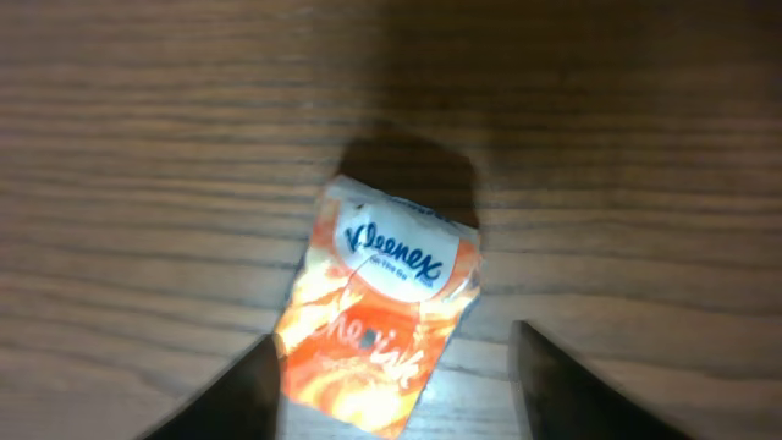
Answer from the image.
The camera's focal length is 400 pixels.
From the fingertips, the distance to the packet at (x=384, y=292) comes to 0.019 m.
